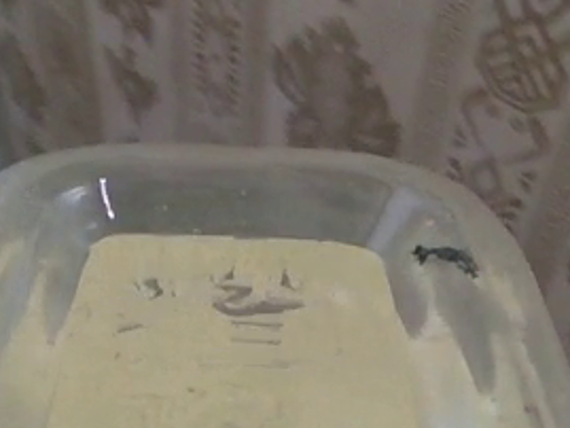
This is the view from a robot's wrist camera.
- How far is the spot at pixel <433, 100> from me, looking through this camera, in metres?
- Approx. 0.283 metres.
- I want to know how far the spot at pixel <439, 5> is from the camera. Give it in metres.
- Approx. 0.263 metres.
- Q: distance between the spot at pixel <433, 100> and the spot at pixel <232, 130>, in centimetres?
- Approx. 12.6 centimetres.
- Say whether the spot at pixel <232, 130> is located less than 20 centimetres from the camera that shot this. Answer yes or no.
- No.
